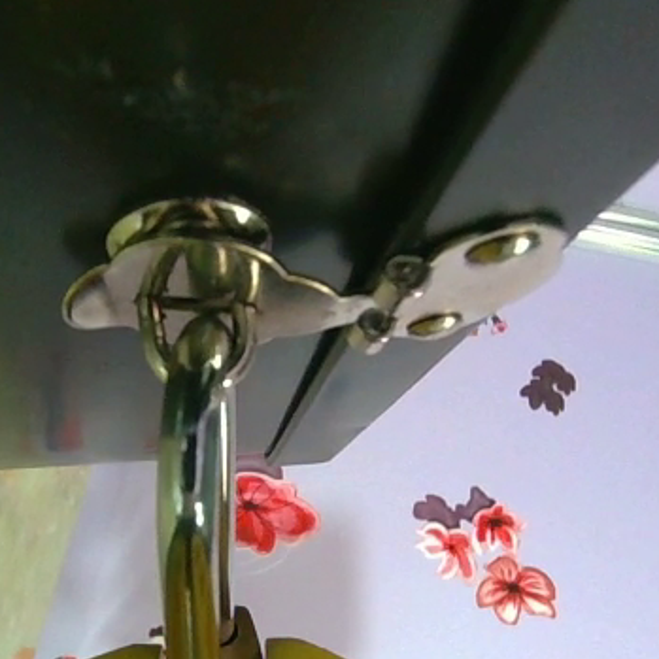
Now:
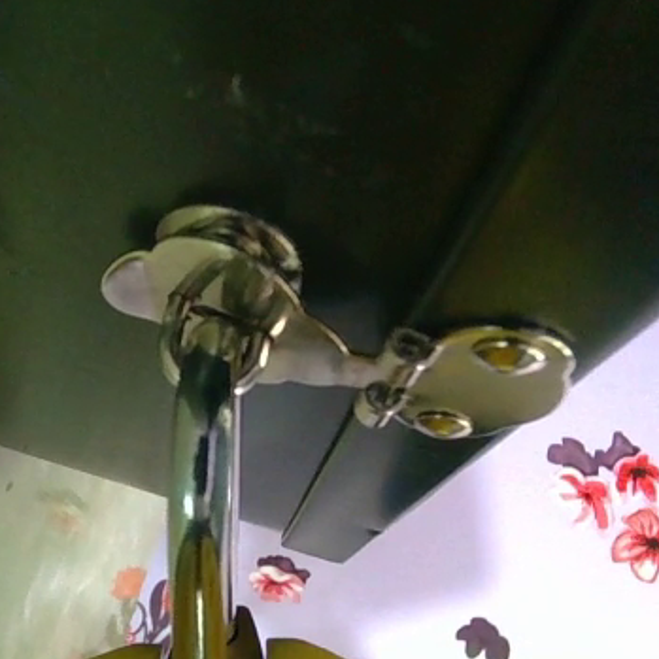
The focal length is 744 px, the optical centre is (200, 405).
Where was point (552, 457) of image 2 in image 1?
[418, 514]
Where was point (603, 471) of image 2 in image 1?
[464, 523]
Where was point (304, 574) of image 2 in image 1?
hidden
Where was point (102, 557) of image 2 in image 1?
out of view
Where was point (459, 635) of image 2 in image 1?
out of view
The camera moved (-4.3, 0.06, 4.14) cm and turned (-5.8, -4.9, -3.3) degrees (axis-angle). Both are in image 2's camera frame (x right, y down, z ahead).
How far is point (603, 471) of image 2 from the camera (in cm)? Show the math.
In image 1: (464, 523)
Lens distortion: small
Corrected for the turn = (464, 523) rotated by (5.8, 4.9, 3.3) degrees = (529, 467)
Parallax in x = 529 - 603 = -74 px
Pixels from centre = 529 - 200 = 329 px
Depth = (focal length · move right - pixels from centre · move ahead) / parallax = (744 · (-4.3) - 329 · 4.14) / (-74) = (-3199.2 - 1362.06) / (-74) = -4561.26 / (-74) = 61.6 cm
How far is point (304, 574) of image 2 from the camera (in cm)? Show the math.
In image 1: hidden, so can't triangulate
Depth by eye ≈ 59.3 cm
